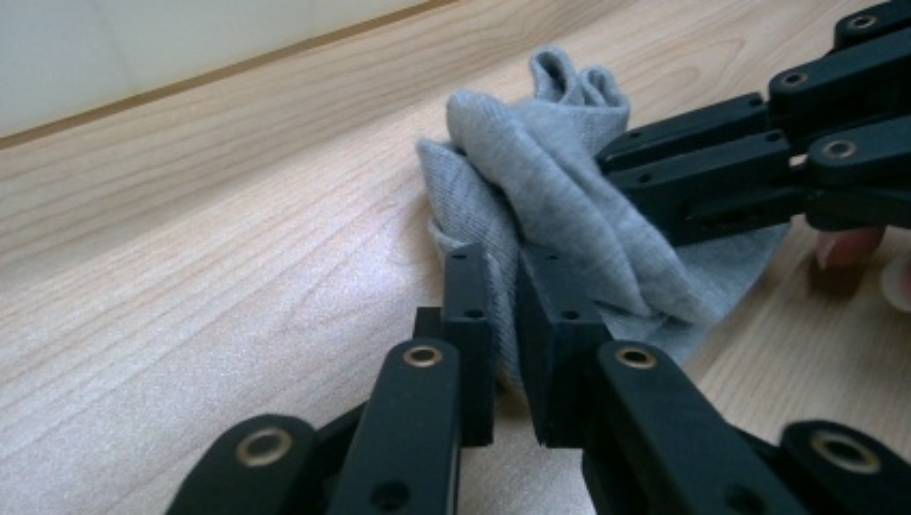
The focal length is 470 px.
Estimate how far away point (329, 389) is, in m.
0.100
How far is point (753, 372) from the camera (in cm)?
12.3
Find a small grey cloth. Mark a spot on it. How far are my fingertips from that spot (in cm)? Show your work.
Where the fingertips would meet: pixel (495, 288), depth: about 11.4 cm
Small grey cloth: pixel (521, 187), depth: about 9.3 cm
Ahead = object depth - fingertip depth = 9.3 - 11.4 = -2.1 cm
Right of the fingertips: about 0.3 cm
Down from the fingertips: about -2.1 cm
Total distance = sqrt(ahead^2 + right^2 + down^2) = sqrt((-2.1)^2 + 0.3^2 + (-2.1)^2) = 3.0 cm
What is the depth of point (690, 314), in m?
0.096
